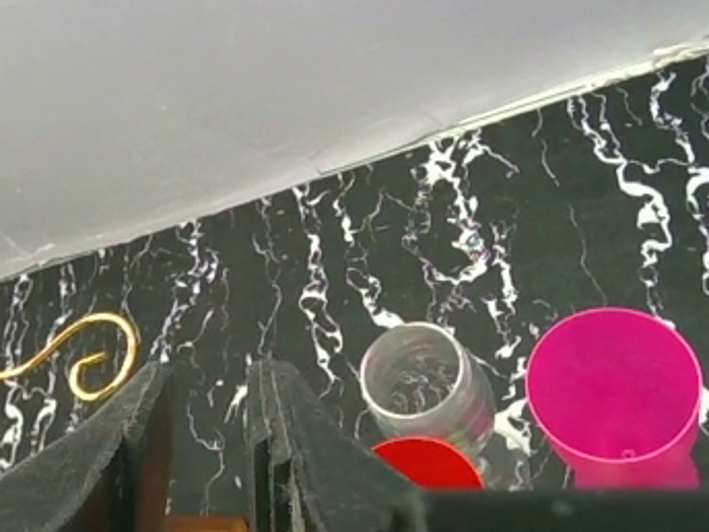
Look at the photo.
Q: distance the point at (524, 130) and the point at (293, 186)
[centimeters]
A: 22.1 centimeters
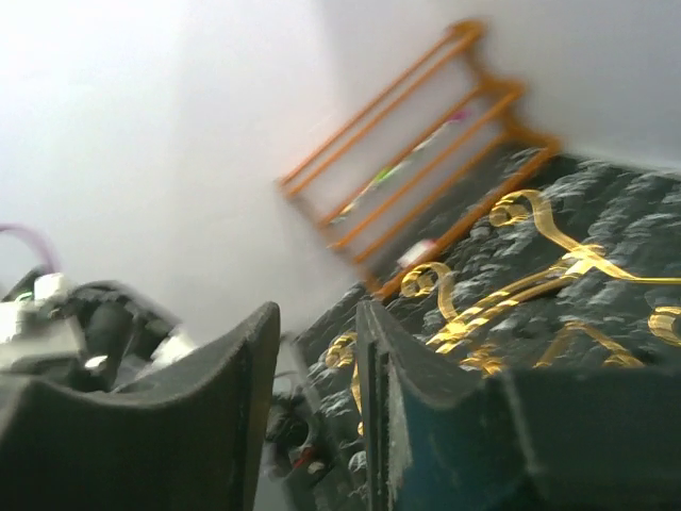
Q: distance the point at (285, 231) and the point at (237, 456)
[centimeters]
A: 88.0 centimeters
